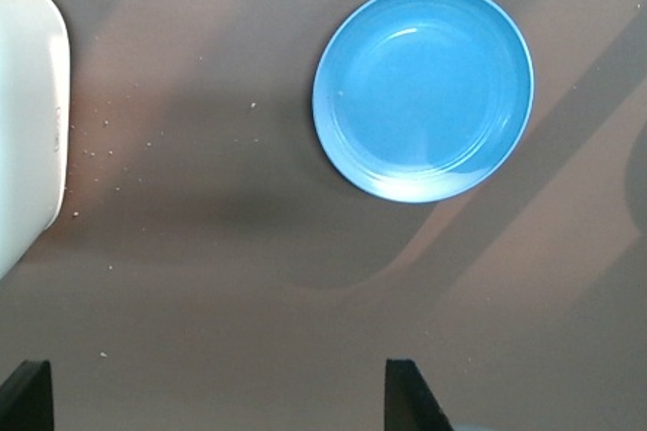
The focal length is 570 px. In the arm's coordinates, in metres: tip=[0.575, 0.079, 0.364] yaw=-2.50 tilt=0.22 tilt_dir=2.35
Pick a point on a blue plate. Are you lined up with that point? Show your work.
Blue plate: at (424, 89)
Where the gripper would land: (232, 103)
Error right in the picture ≈ 0.177 m
Error up in the picture ≈ 0.009 m
Picture right, in the arm's axes = (cos(yaw), sin(yaw)) = (cos(-2.50), sin(-2.50)) = (-0.801, -0.598)
Picture up, in the arm's axes = (-sin(yaw), cos(yaw)) = (0.598, -0.801)
Move = error right · picture right + error up · picture up = 0.177 · (-0.801, -0.598) + 0.009 · (0.598, -0.801) = (-0.136, -0.113) m
Goal = tip + move = (0.575, 0.079) + (-0.136, -0.113) = (0.439, -0.034) m
Length of the move = √((-0.136)² + (-0.113)²) = 0.177 m
Lined up (within 0.02 m)? 0.177 ≥ 0.02, so no
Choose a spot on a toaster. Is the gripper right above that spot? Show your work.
Toaster: at (5, 92)
Where the gripper would land: (232, 103)
Error right in the picture ≈ -0.143 m
Error up in the picture ≈ 0.044 m
Picture right, in the arm's axes = (cos(yaw), sin(yaw)) = (cos(-2.50), sin(-2.50)) = (-0.801, -0.598)
Picture up, in the arm's axes = (-sin(yaw), cos(yaw)) = (0.598, -0.801)
Move = error right · picture right + error up · picture up = -0.143 · (-0.801, -0.598) + 0.044 · (0.598, -0.801) = (0.141, 0.050) m
Goal = tip + move = (0.575, 0.079) + (0.141, 0.050) = (0.716, 0.129) m
Length of the move = √(0.141² + 0.050²) = 0.150 m
Lined up (within 0.02 m)? 0.150 ≥ 0.02, so no
